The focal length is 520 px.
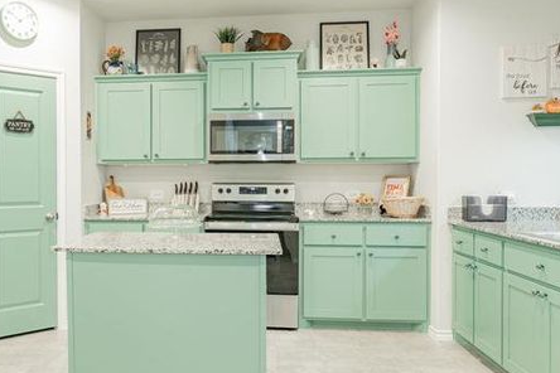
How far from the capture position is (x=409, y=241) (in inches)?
174

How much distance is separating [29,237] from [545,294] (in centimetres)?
346

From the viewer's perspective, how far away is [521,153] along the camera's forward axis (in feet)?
14.1

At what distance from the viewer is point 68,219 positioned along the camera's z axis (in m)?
4.08

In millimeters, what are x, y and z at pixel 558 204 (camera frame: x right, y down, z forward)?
(2029, 138, 4282)

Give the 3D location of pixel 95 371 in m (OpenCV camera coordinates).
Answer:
(-0.90, 0.90, 2.39)

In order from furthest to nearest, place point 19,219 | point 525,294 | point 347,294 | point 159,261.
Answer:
point 347,294, point 19,219, point 525,294, point 159,261

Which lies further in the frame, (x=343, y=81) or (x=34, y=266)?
(x=343, y=81)

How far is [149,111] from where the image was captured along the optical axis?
467cm

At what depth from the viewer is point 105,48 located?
193 inches

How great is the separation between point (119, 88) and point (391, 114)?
8.08 ft

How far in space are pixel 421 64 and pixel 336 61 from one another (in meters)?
0.74

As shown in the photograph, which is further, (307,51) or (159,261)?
(307,51)

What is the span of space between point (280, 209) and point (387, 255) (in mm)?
992

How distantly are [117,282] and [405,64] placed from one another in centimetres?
335

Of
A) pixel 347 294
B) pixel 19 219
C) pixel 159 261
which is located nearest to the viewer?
pixel 159 261

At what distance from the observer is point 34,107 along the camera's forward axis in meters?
3.87

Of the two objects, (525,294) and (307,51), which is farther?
(307,51)

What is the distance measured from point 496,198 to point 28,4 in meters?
3.91

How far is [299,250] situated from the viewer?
4.47 metres

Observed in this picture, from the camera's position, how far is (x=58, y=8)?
4049mm

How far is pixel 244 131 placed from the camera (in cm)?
467

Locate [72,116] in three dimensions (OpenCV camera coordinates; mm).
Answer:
(-1745, -589, 4098)
